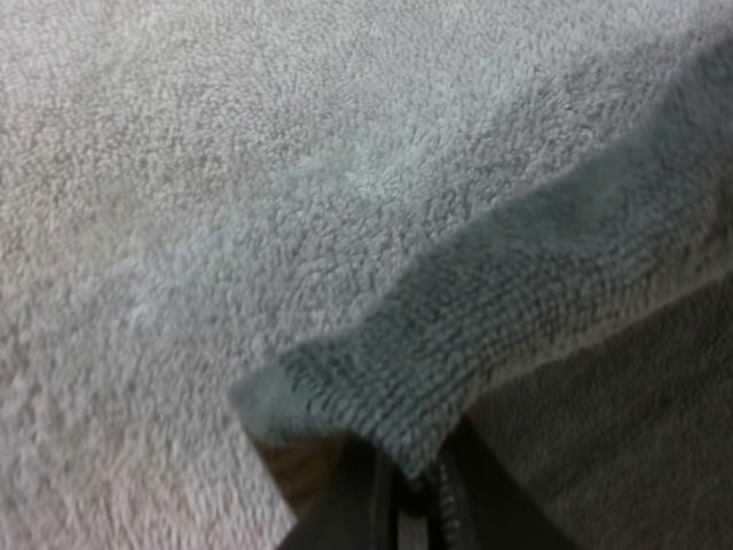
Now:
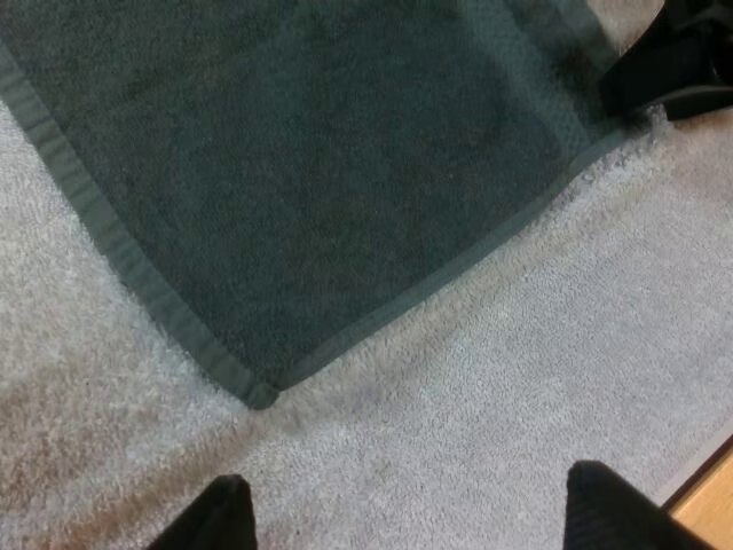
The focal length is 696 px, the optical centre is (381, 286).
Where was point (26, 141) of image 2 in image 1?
out of view
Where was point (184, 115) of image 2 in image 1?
out of view
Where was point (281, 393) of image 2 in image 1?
out of view
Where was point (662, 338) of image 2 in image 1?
out of view
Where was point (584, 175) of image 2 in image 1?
out of view
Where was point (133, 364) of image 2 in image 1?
out of view
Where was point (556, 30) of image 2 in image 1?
out of view
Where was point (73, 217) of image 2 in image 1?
out of view
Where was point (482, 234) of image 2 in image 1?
out of view
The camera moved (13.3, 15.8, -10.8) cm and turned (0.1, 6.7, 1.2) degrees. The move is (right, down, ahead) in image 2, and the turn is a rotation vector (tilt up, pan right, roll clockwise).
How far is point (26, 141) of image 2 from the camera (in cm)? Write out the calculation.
In image 1: out of view, so can't triangulate
Estimated depth: about 26.8 cm
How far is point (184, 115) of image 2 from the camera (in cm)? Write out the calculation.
In image 1: out of view, so can't triangulate
Estimated depth: about 28.8 cm
